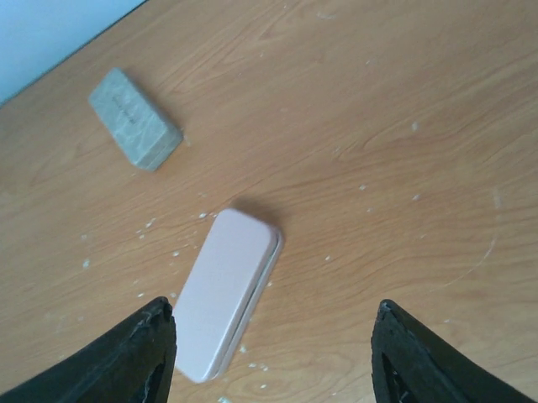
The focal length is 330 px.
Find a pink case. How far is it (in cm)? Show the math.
Pixel: (229, 276)
Edges: (184, 373), (255, 218)
Apparent size = sqrt((255 - 184)^2 + (373 - 218)^2) = 170 px
True size: about 16.1 cm
Depth = focal length * true size / apparent size = 330 * 16.1 / 170 = 31.3 cm
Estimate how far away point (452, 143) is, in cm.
29.1
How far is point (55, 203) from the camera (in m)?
0.493
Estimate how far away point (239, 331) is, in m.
0.319
